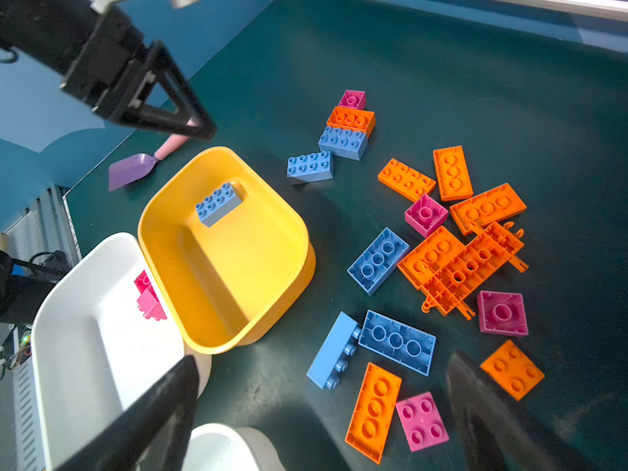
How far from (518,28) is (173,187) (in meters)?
0.547

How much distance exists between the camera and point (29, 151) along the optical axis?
545 mm

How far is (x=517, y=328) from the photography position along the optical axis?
0.231m

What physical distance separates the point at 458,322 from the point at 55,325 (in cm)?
48.7

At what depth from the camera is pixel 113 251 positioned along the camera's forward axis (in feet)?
1.241

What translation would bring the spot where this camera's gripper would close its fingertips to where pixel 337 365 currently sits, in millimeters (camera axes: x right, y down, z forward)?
(22, 67, 155)

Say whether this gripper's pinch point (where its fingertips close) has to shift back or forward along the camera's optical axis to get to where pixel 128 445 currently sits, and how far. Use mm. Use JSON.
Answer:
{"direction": "back", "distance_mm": 32}

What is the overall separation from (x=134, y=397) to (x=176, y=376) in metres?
0.338

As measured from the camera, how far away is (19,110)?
0.500m

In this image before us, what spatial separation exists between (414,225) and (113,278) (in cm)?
42.6

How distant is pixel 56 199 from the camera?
22.53 inches

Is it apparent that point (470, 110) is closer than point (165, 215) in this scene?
Yes

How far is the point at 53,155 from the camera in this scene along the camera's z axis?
22.54 inches

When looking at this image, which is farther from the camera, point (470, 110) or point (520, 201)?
point (470, 110)

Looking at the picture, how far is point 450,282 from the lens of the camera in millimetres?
261

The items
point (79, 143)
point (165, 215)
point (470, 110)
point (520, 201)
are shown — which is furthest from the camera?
point (79, 143)

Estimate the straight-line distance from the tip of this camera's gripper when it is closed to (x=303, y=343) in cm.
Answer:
21.1

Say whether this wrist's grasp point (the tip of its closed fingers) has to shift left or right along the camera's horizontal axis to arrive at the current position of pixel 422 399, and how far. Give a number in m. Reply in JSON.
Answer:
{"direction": "right", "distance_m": 0.090}

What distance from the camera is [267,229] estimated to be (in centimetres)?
36.6

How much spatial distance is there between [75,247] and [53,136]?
25.0cm

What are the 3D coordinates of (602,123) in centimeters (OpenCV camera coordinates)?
(31.9, -11.5, 28.0)

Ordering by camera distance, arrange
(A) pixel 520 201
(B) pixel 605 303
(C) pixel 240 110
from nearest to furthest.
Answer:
(B) pixel 605 303
(A) pixel 520 201
(C) pixel 240 110

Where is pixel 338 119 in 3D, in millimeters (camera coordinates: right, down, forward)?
(37, -163, 384)

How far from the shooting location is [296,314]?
1.024 ft

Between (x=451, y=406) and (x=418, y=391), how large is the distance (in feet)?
0.088

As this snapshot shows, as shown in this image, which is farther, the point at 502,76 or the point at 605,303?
the point at 502,76

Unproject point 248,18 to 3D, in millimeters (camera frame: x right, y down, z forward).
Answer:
(-160, -498, 617)
